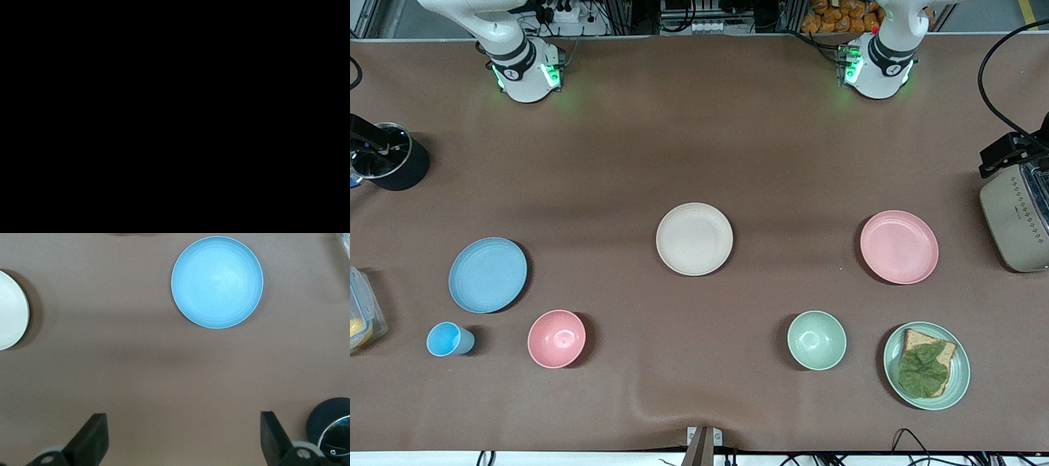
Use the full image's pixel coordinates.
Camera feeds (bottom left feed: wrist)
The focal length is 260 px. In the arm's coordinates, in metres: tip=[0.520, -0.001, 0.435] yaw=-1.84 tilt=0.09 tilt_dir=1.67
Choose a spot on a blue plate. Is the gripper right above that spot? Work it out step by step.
Blue plate: at (216, 282)
Where the gripper would land: (211, 318)
Error right in the image ~ 0.012 m
Error up in the image ~ 0.083 m
Image right, in the arm's axes = (cos(yaw), sin(yaw)) = (cos(-1.84), sin(-1.84)) = (-0.266, -0.964)
Image up, in the arm's axes = (-sin(yaw), cos(yaw)) = (0.964, -0.266)
Move = error right * image right + error up * image up = 0.012 * (-0.266, -0.964) + 0.083 * (0.964, -0.266) = (0.077, -0.034) m
Target = tip + move = (0.520, -0.001) + (0.077, -0.034) = (0.597, -0.035) m
Length of the move = sqrt(0.077**2 + (-0.034)**2) = 0.084 m
Lined up (within 0.02 m)? 0.084 >= 0.02, so no
